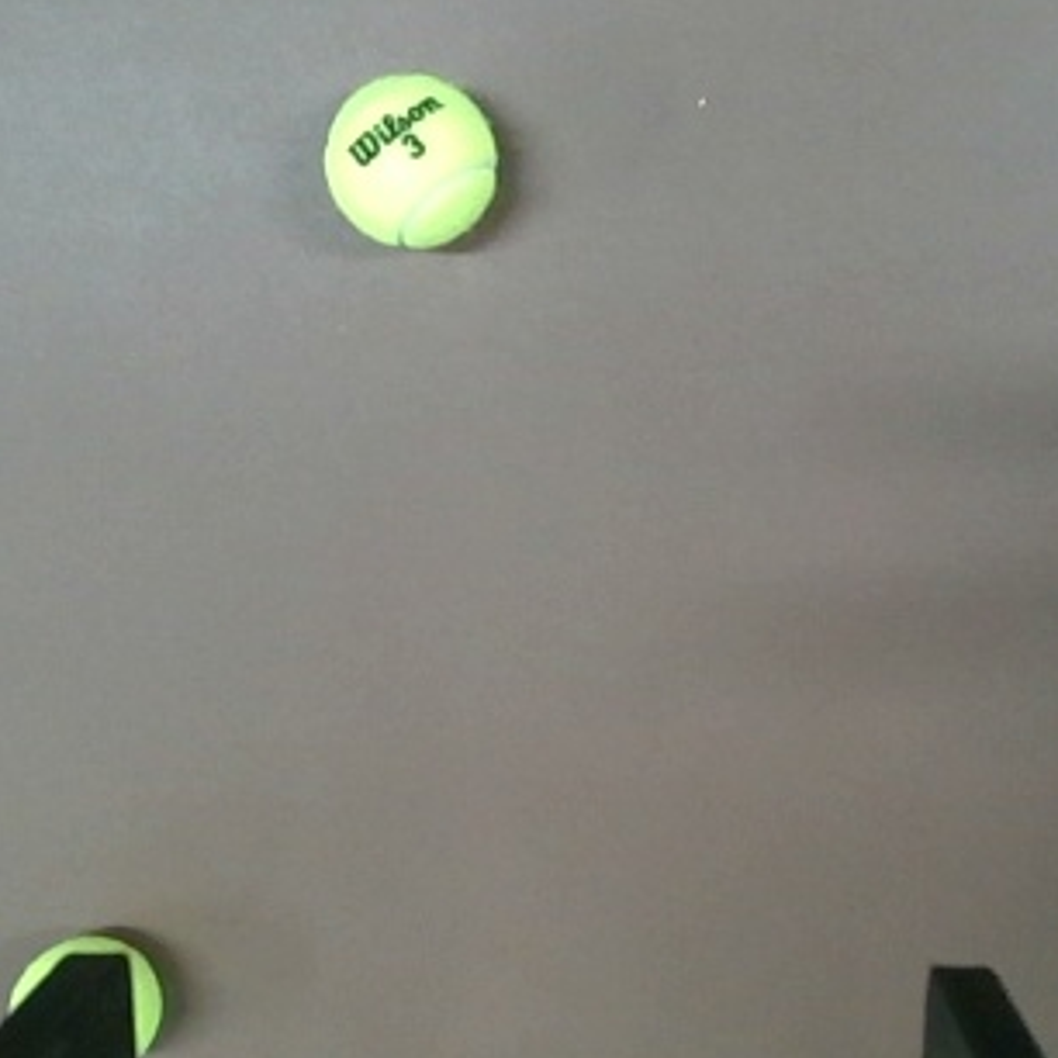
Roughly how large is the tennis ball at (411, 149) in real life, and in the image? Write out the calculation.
Physical size: about 6.5 cm
Edge pixels: (411, 77), (411, 247)
Apparent size = 247 - 77 = 170 px
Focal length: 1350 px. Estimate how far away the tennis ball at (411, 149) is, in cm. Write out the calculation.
Distance from the camera = focal length * physical size / apparent size = 1350 * 6.5 / 170 = 51.6 cm
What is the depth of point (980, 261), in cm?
58.3
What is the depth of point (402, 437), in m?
0.602
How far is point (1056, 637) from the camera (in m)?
0.617
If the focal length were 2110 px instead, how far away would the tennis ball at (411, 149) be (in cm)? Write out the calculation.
Distance from the camera = focal length * physical size / apparent size = 2110 * 6.5 / 170 = 80.7 cm
